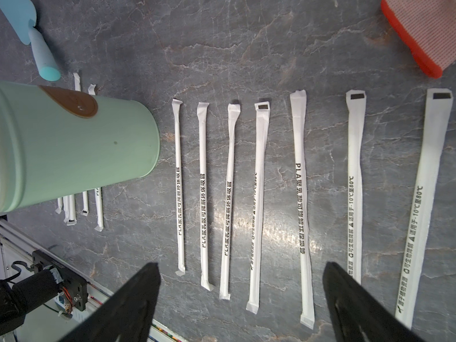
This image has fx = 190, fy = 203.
Question: what sideways move puts the gripper in line with the mint-green cup?
Answer: 6.3 inches to the left

Question: How far in the gripper's pointing direction does the mint-green cup lie beyond the fingertips?
Answer: Approx. 3.1 inches

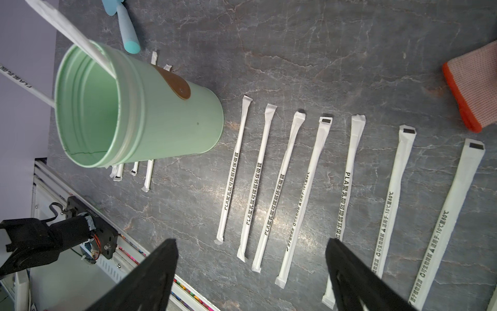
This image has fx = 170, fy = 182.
Question: what sideways move puts the gripper in line with the mint-green cup?
Answer: 4.0 inches to the left

Question: How far in the gripper's pointing direction does the mint-green cup lie beyond the fingertips?
Answer: Approx. 2.9 inches

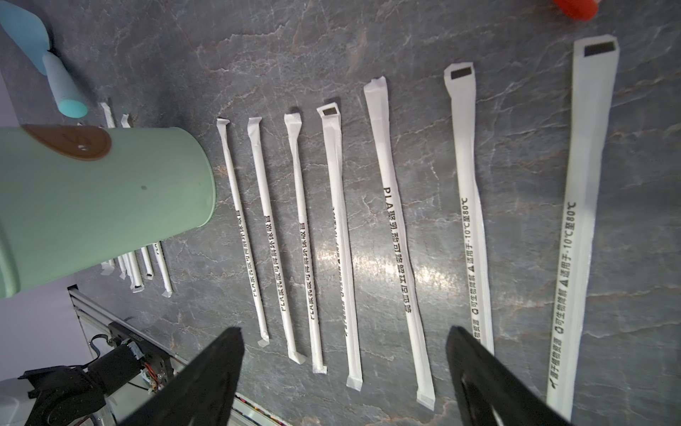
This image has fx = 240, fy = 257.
Question: what sideways move puts the gripper in line with the mint-green cup?
Answer: 7.1 inches to the left

Question: How far in the gripper's pointing direction does the mint-green cup lie beyond the fingertips?
Answer: Approx. 3.2 inches

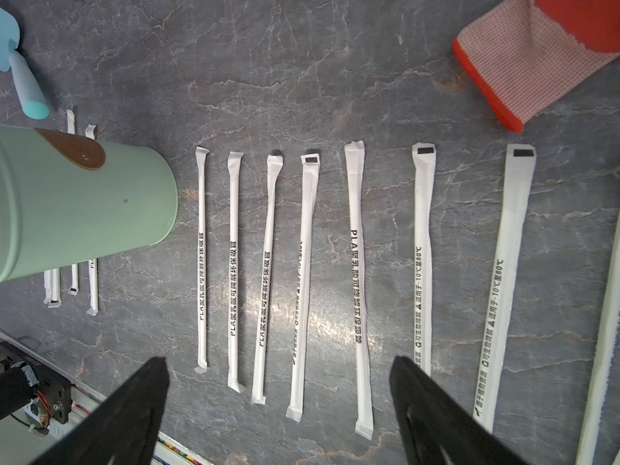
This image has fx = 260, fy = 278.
Question: what sideways move puts the gripper in line with the mint-green cup?
Answer: 6.4 inches to the left

Question: How far in the gripper's pointing direction does the orange glove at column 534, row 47 lie beyond the fingertips?
Answer: Approx. 4.9 inches

